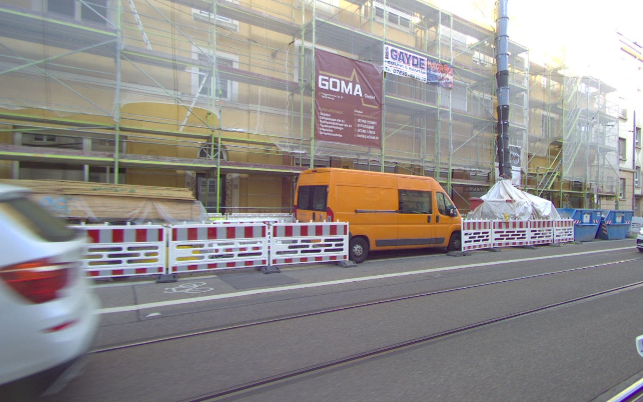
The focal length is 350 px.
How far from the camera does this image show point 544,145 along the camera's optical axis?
2075cm

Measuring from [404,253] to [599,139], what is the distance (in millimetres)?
20782

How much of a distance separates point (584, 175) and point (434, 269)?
20080mm

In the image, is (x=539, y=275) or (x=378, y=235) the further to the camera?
(x=378, y=235)

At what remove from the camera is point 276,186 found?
12890 mm

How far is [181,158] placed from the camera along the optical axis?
442 inches

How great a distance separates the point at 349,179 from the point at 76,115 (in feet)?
25.6

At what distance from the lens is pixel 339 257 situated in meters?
8.76

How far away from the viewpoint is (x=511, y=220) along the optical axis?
42.6 ft

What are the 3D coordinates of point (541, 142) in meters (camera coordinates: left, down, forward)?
(-14.44, -3.72, 22.84)

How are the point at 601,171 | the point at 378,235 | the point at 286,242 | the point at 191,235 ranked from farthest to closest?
the point at 601,171, the point at 286,242, the point at 378,235, the point at 191,235

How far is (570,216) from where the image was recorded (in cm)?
1627

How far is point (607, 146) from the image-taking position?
23.8 metres

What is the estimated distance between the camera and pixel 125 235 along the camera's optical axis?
7.69 ft

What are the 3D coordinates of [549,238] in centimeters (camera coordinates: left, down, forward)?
(-950, 152, 1452)

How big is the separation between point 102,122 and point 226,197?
424 cm

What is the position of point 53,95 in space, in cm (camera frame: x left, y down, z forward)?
(736, -277, 941)

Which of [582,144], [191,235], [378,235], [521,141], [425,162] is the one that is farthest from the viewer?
[582,144]

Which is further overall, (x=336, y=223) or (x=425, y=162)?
(x=425, y=162)

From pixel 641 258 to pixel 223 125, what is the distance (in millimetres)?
13449

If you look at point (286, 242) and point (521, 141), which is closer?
point (286, 242)

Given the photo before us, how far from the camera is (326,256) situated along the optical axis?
8594 millimetres

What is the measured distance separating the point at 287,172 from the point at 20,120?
730cm
